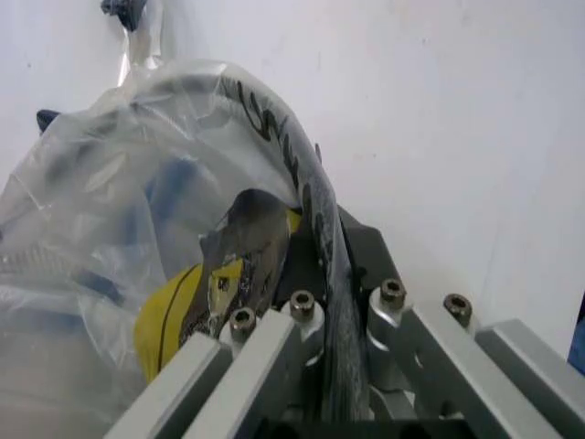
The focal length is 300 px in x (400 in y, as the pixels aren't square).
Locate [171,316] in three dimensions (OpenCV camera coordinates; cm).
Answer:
(-4.9, 3.0, 12.4)

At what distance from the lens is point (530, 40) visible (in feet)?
0.964

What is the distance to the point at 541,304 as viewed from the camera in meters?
0.359

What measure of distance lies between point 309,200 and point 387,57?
0.807 feet

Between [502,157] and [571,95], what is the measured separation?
0.256 feet

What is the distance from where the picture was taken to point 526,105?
1.009 feet

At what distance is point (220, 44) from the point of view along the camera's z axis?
0.993 feet

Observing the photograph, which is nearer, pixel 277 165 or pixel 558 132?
pixel 277 165

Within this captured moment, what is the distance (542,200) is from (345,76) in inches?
9.79

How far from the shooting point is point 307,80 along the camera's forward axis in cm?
30.8

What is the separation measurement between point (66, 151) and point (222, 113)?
97 mm

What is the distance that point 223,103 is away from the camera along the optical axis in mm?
130

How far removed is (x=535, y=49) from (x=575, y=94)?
0.059m

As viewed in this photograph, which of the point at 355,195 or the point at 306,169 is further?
the point at 355,195

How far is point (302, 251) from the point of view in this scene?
0.106 metres

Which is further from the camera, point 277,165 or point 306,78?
point 306,78

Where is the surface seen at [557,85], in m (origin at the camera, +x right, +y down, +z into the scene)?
(0.279, -0.106, 0.303)

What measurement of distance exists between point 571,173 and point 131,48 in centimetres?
48.1

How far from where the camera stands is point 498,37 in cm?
29.4

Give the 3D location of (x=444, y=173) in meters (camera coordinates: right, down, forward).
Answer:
(0.173, -0.041, 0.326)

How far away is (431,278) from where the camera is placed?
354 mm
